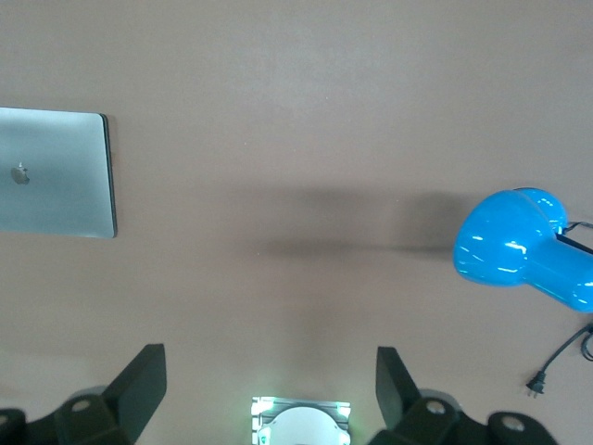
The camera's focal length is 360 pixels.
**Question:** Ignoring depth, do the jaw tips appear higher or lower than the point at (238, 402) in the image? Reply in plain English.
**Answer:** The jaw tips are higher in the image.

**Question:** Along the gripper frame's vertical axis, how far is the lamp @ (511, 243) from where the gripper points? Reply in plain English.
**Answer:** To bring the jaws onto the lamp @ (511, 243) vertically in the wrist view, the gripper should travel 1.6 cm up.

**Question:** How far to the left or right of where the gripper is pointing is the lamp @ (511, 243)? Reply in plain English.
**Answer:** With respect to the gripper tips, the lateral displacement of the lamp @ (511, 243) is 23.2 cm to the right.

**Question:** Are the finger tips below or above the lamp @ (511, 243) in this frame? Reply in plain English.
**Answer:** In the frame, the finger tips are below the lamp @ (511, 243).

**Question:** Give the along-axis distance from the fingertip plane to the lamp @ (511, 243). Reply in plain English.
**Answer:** The lamp @ (511, 243) lies ahead of the gripper tips, along the gripper axis, by 20.4 cm.

